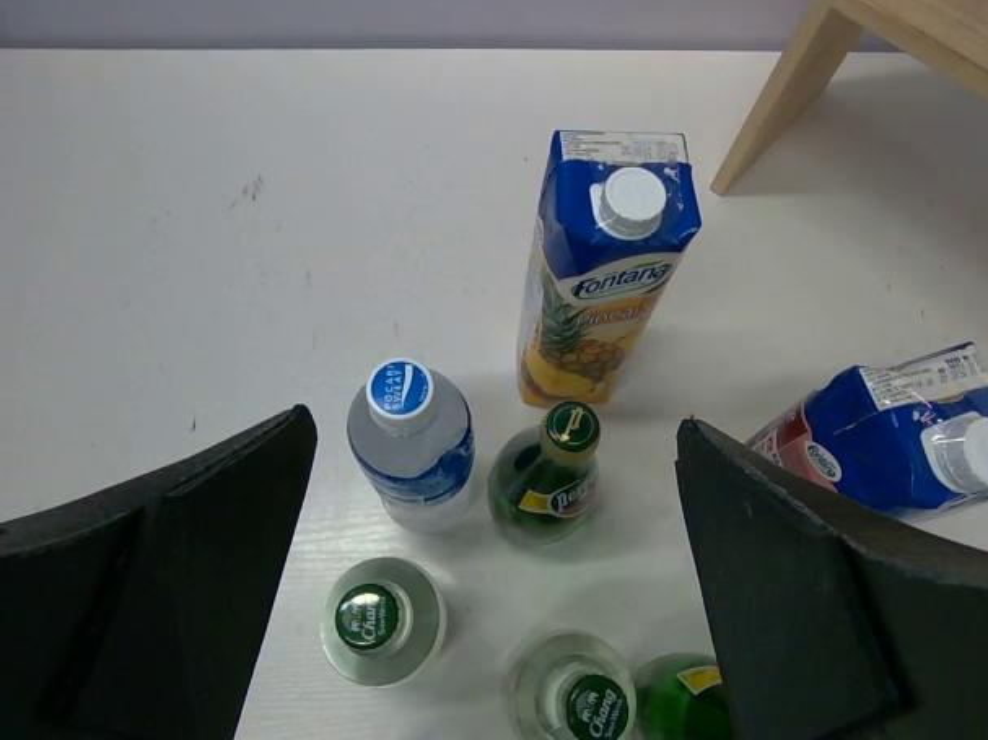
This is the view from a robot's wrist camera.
**Question:** How far do the arm's fingertips sit from the green cap at <594, 706>? Round it.
**Answer:** 0.18 meters

**Question:** From the wrist camera view, how far is the green bottle at <544, 472> from the fingertips? Round it.
**Answer:** 0.19 meters

**Question:** Camera view: the juice carton at <616, 223> left or right of the gripper?
**Answer:** right

**Question:** How far off is the juice carton at <616, 223> from whoever took this picture? Round it.
**Answer:** 0.29 meters

